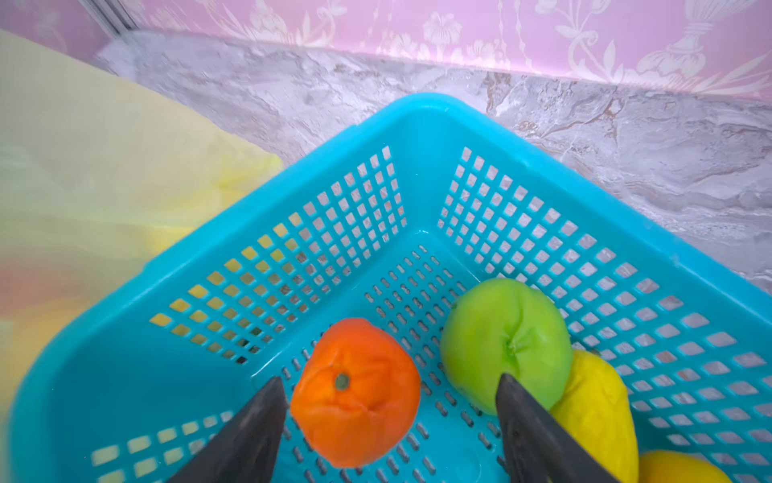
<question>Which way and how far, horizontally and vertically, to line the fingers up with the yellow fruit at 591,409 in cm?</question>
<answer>10.7 centimetres right / 5.2 centimetres down</answer>
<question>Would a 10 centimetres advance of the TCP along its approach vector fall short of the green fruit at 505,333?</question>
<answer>No</answer>
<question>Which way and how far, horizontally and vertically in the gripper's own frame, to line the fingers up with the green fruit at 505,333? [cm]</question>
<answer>6.4 centimetres right / 2.1 centimetres down</answer>
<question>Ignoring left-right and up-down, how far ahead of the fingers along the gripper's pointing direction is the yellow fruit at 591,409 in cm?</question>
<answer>~2.5 centimetres</answer>
